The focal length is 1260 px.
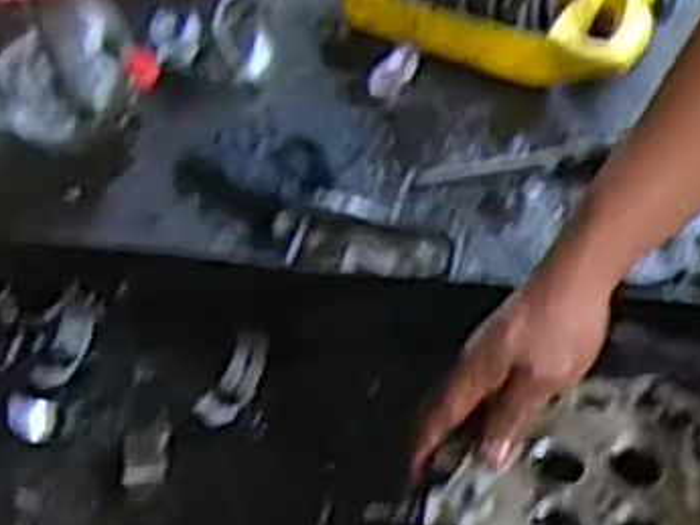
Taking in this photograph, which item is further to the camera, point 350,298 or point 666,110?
point 350,298

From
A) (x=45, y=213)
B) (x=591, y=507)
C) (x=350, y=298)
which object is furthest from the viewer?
(x=45, y=213)

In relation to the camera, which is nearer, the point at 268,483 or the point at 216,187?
the point at 268,483

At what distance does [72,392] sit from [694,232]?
497 millimetres

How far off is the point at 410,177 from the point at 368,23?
0.197 m

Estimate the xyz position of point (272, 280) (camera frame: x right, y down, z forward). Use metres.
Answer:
(-0.058, 0.014, 0.960)

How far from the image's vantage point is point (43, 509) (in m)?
0.818

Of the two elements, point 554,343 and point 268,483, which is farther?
point 268,483

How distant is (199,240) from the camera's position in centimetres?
102.6

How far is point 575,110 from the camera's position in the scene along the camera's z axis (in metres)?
1.138

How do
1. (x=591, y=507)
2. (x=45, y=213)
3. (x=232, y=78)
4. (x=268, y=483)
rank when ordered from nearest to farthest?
(x=591, y=507)
(x=268, y=483)
(x=45, y=213)
(x=232, y=78)

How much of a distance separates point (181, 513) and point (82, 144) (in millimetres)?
326

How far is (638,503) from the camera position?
677 mm

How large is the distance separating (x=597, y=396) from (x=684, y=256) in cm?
29.2

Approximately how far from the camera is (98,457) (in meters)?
0.848

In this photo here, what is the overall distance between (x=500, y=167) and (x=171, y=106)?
307mm

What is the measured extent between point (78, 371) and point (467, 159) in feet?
1.265

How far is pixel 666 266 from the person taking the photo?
97.8 cm

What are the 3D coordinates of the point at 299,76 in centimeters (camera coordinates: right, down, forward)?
(-4.7, -17.5, 117.7)

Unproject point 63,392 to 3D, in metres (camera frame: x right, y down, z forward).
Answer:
(-0.199, 0.090, 0.904)

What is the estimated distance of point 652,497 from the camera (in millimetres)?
680

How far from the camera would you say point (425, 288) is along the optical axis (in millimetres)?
959

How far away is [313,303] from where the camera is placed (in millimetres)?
943
